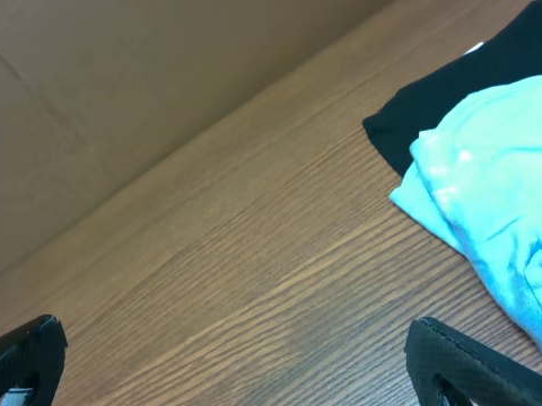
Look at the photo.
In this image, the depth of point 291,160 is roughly 17.0 inches.
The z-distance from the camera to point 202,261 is 14.9 inches.
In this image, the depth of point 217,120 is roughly 24.5 inches.
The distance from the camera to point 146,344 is 13.0 inches.
